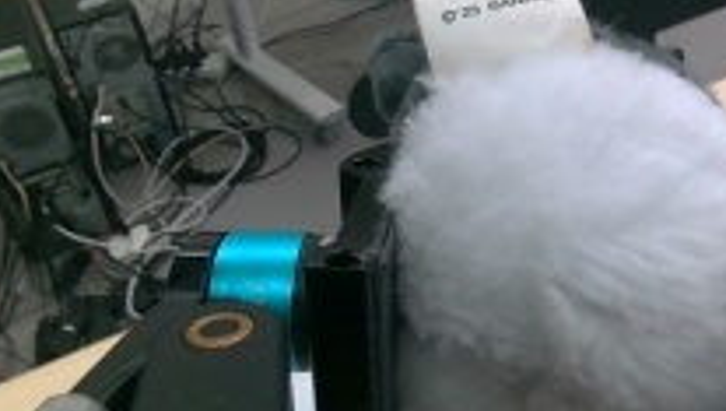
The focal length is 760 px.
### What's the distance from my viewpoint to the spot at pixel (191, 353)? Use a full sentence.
Relative to the camera, the spot at pixel (191, 353) sits at a depth of 7.0 cm.

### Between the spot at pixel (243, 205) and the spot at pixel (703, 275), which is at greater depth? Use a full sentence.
Of the pair the spot at pixel (243, 205) and the spot at pixel (703, 275), the one farther out is the spot at pixel (243, 205).

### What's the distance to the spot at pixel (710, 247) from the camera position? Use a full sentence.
The depth at the spot at pixel (710, 247) is 7.8 cm.

